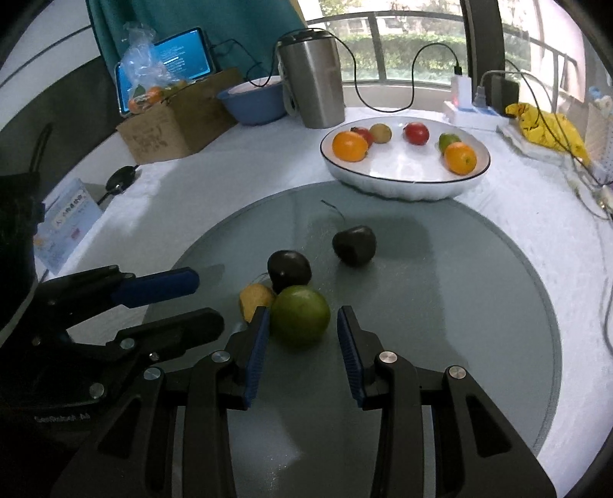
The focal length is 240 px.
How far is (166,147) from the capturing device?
0.396m

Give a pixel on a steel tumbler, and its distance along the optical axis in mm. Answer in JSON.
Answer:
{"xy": [312, 77], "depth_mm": 274}

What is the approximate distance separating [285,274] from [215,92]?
45.9cm

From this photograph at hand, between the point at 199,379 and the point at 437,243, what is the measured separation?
0.164 meters

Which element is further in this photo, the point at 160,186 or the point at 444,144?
the point at 160,186

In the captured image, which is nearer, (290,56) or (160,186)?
(290,56)

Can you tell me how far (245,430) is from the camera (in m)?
0.099

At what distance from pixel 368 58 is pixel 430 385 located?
2.005m

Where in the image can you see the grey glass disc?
[440, 307]

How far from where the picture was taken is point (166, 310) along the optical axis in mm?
168

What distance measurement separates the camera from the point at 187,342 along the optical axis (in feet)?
0.313

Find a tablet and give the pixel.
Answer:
[172, 61]

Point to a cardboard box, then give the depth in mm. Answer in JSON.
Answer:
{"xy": [172, 122], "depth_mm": 334}

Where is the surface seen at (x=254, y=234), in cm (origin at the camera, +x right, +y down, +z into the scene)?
(-4.1, -1.4, 20.1)

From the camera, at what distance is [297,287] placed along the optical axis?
0.406ft

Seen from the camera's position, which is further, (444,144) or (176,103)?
(176,103)

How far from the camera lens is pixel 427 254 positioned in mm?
146

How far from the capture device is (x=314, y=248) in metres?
0.175

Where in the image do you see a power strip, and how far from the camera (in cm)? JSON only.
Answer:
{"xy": [471, 111], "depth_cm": 25.3}

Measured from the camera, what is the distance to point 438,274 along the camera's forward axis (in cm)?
13.5

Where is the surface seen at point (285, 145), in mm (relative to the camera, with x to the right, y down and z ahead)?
(-25, -154, 321)

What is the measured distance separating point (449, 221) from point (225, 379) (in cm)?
18.1

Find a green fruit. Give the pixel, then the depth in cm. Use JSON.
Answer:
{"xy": [300, 315], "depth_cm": 11.3}
